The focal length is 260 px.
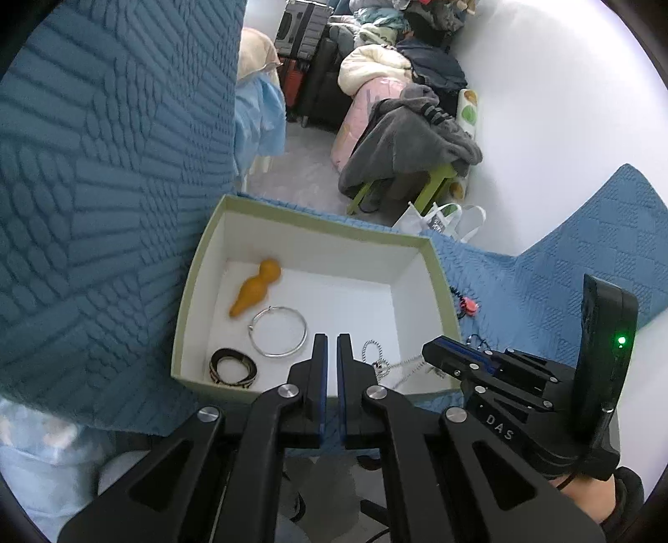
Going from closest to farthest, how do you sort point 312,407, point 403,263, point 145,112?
1. point 312,407
2. point 145,112
3. point 403,263

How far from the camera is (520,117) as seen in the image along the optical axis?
62.8 cm

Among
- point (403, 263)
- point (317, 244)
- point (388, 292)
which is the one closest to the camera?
point (317, 244)

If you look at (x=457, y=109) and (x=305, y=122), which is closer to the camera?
(x=457, y=109)

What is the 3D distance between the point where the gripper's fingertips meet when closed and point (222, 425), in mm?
76

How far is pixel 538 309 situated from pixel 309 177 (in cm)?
107.3

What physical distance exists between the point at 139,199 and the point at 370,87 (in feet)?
3.802

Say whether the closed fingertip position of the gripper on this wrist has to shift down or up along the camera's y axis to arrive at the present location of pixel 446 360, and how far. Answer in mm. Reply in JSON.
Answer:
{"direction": "down", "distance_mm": 28}

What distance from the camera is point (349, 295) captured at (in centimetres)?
34.2

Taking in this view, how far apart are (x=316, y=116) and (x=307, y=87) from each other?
20.8cm

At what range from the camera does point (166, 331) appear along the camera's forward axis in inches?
6.39

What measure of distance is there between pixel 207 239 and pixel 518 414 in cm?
26.9

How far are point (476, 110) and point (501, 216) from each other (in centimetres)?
54.4

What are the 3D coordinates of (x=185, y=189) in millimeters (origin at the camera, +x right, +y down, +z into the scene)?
(-124, -74, 186)

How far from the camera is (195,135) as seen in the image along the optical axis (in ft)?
0.585

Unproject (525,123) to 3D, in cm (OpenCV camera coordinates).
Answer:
(71.8, -56.0, 61.1)

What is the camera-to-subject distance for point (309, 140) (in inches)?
53.83

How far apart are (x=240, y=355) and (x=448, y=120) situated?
909 mm

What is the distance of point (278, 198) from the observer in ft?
3.378

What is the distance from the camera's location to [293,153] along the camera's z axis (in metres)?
1.243

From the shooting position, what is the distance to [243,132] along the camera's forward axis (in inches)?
13.93

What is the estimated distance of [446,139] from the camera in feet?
2.229

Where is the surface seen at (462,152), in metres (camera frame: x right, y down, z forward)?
(0.420, -0.392, 0.670)

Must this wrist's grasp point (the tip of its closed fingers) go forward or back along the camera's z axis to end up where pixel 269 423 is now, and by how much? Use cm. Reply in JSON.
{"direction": "back", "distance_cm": 6.9}

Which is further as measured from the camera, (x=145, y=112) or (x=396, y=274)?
(x=396, y=274)

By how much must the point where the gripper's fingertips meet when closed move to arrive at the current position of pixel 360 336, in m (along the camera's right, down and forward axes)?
(0.037, 0.041, 0.185)

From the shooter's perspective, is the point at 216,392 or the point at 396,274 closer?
the point at 216,392
